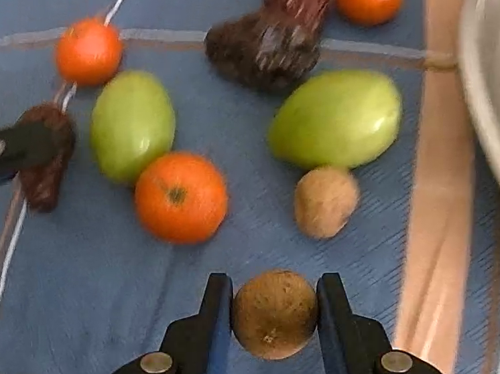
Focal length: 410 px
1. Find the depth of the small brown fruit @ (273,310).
I'd say 10.8 centimetres.
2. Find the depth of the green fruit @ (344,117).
I'd say 14.4 centimetres.
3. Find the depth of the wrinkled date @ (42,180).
I'd say 16.5 centimetres.
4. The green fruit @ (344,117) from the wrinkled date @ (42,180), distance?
Looks like 13.2 centimetres.
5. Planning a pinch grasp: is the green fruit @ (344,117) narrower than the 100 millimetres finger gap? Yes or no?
Yes
